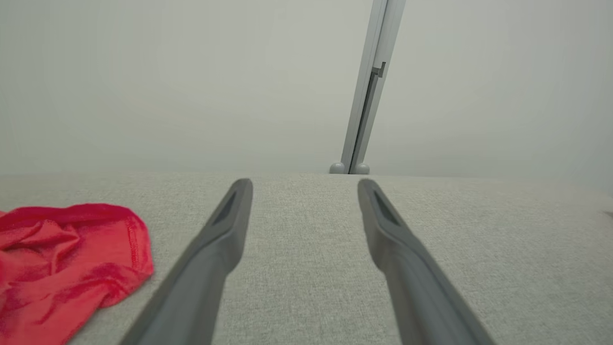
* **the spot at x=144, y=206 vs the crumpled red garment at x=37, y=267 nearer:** The crumpled red garment at x=37, y=267
